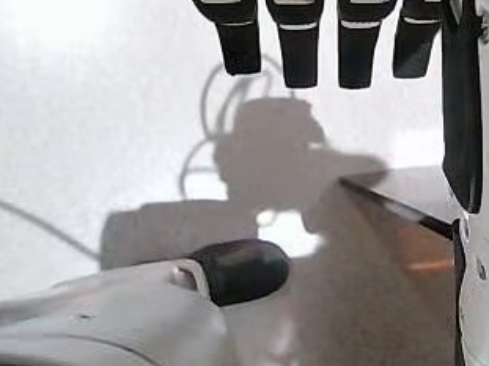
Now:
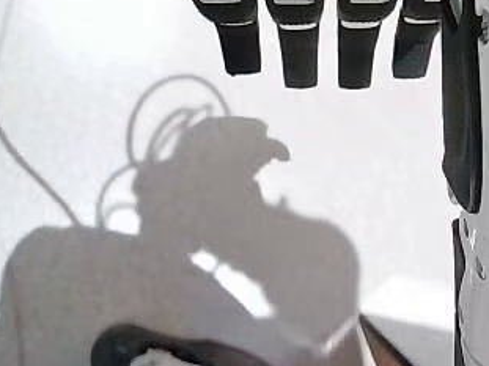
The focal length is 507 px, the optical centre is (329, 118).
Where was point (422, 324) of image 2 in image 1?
[399, 170]
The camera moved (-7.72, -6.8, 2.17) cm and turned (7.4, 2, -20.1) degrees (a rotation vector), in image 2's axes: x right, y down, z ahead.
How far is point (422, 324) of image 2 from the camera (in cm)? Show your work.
Same point in image 1: (399, 170)
Lens distortion: small
Corrected for the turn = (399, 170) rotated by (-7.4, -2, 20.1) degrees = (349, 254)
Shift in x = 349 - 422 = -73 px
Pixels from centre = 349 - 329 = 20 px
Depth = (focal length × move right - pixels from centre × move ahead) / shift = (507 × (-7.72) - 20 × 2.17) / (-73) = (-3914.04 - 43.4) / (-73) = -3957.44 / (-73) = 54.2 cm
